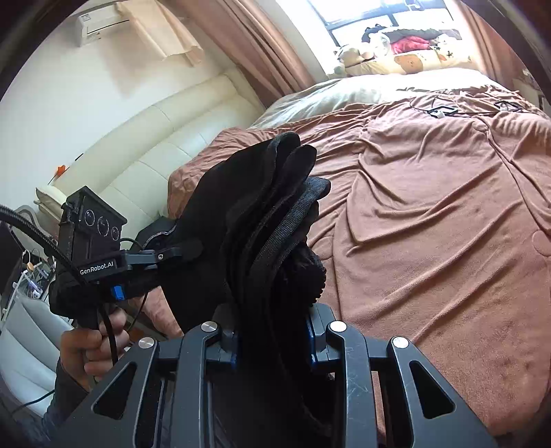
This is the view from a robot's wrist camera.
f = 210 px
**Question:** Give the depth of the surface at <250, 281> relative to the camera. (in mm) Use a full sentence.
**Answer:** Relative to the camera, the surface at <250, 281> sits at a depth of 79mm.

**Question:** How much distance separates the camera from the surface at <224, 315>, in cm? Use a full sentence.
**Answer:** In camera coordinates, the surface at <224, 315> has a depth of 8.5cm.

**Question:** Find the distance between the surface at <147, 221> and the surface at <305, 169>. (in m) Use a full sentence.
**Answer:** The segment joining the surface at <147, 221> and the surface at <305, 169> has a length of 1.095m.

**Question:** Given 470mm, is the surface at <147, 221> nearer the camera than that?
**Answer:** no

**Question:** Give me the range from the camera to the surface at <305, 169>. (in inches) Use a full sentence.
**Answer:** From where the picture was taken, the surface at <305, 169> is about 3.6in away.

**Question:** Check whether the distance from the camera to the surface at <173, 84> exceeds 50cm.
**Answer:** yes

